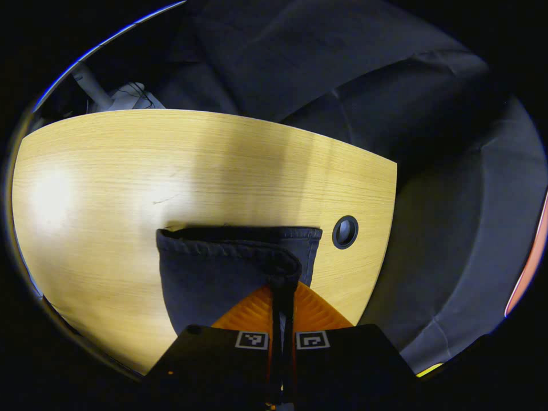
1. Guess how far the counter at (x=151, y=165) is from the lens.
6.2 in
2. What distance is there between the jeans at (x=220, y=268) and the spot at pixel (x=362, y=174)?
9.7 in
